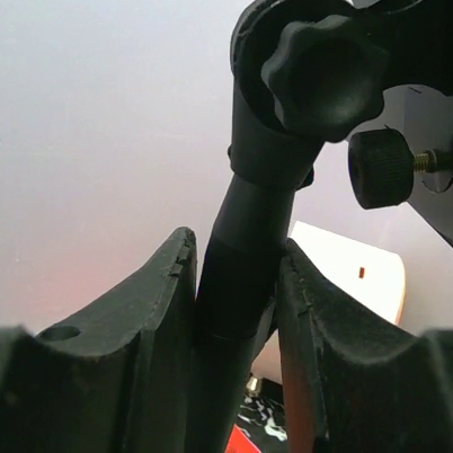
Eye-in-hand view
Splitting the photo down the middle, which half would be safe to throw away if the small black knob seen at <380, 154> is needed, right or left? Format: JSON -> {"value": "left"}
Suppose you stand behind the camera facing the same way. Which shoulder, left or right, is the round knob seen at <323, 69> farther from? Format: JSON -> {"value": "left"}
